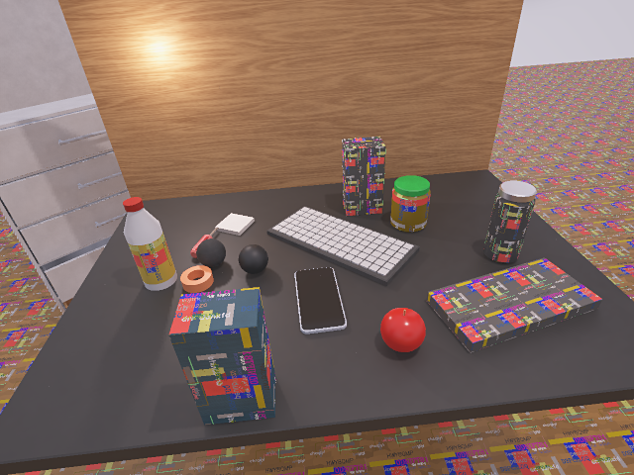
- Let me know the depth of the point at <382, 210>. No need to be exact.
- The range from the camera to the point at <382, 210> is 92 cm.
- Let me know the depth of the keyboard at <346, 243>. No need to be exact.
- The range from the camera to the keyboard at <346, 243> is 79 cm.
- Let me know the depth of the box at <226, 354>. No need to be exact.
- The range from the camera to the box at <226, 354> is 43 cm.
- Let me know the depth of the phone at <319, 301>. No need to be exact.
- The range from the camera to the phone at <319, 301> is 67 cm.
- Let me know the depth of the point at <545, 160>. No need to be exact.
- The range from the camera to the point at <545, 160> is 254 cm.
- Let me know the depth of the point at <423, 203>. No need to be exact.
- The range from the camera to the point at <423, 203> is 80 cm.
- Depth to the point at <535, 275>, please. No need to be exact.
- Looking through the camera, the point at <535, 275> is about 67 cm away.
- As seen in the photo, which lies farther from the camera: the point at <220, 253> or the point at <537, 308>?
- Between the point at <220, 253> and the point at <537, 308>, the object deeper in the scene is the point at <220, 253>.
